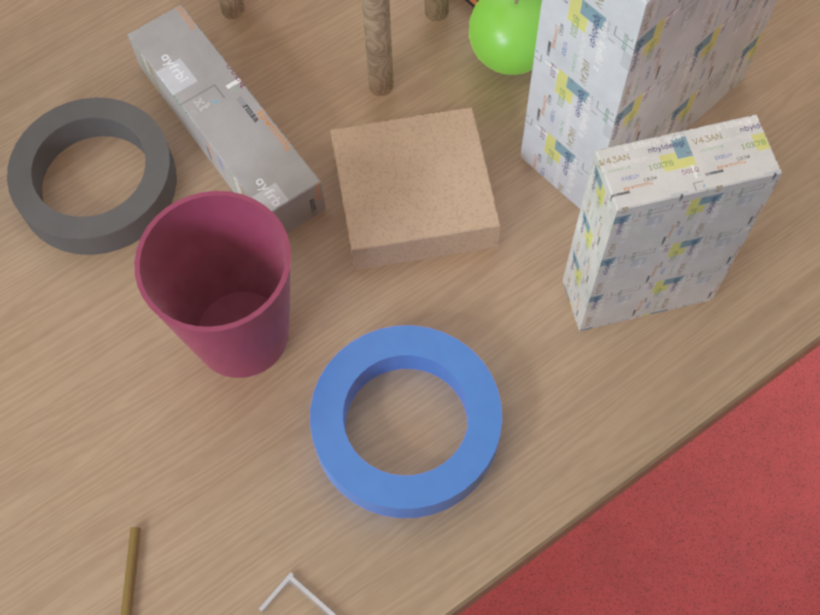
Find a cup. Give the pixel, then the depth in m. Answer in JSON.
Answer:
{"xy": [219, 279], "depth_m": 0.734}

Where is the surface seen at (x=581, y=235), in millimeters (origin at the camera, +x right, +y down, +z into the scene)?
(100, -42, 677)

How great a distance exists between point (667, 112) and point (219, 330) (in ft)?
1.04

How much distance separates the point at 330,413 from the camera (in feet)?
2.28

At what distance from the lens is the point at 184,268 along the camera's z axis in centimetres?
70.1

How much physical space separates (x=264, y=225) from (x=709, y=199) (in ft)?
0.82

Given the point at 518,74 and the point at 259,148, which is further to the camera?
the point at 518,74

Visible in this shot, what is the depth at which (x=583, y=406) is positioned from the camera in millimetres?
721

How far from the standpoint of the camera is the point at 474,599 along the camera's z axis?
0.68 metres

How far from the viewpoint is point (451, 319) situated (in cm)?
74.6

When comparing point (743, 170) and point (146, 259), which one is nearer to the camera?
point (743, 170)

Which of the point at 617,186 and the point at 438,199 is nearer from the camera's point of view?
the point at 617,186

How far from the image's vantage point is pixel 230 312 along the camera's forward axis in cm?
74.6

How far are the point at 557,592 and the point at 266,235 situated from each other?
73.7 centimetres

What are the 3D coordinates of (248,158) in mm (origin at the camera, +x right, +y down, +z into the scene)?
(-105, -97, 751)

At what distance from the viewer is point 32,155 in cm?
77.2

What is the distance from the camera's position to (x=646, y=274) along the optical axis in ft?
2.23

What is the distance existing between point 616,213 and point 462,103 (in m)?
0.25
